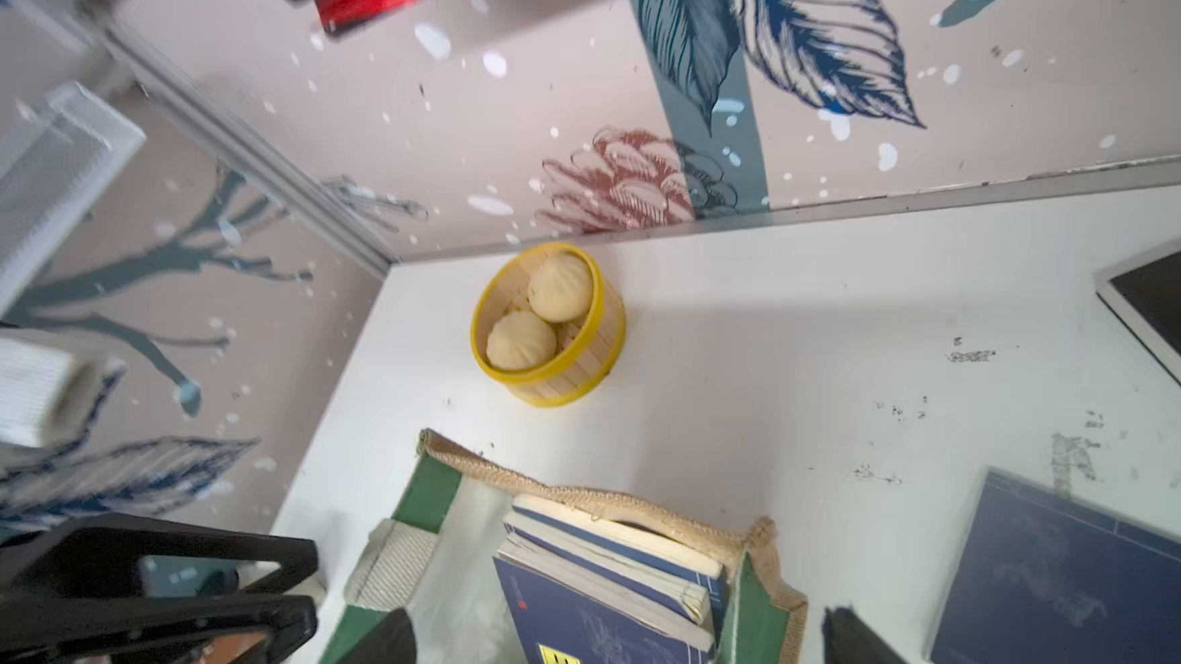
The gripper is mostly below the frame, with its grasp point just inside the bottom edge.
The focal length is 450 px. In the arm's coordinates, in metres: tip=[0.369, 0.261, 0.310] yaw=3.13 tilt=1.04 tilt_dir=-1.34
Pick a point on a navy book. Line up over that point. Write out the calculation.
Navy book: pixel (1100, 626)
Going straight down, the gripper lands at: (706, 641)
Error right in the picture ≈ 0.186 m
Error up in the picture ≈ 0.011 m
Picture right, in the arm's axes = (cos(yaw), sin(yaw)) = (cos(3.13), sin(3.13)) = (-1.000, 0.012)
Picture up, in the arm's axes = (-sin(yaw), cos(yaw)) = (-0.012, -1.000)
Move = error right × picture right + error up × picture up = 0.186 × (-1.000, 0.012) + 0.011 × (-0.012, -1.000) = (-0.186, -0.009) m
Target = tip + move = (0.369, 0.261) + (-0.186, -0.009) = (0.183, 0.252) m
Length of the move = √((-0.186)² + (-0.009)²) = 0.186 m
Lined up before the move (within 0.02 m)? 0.186 ≥ 0.02, so no
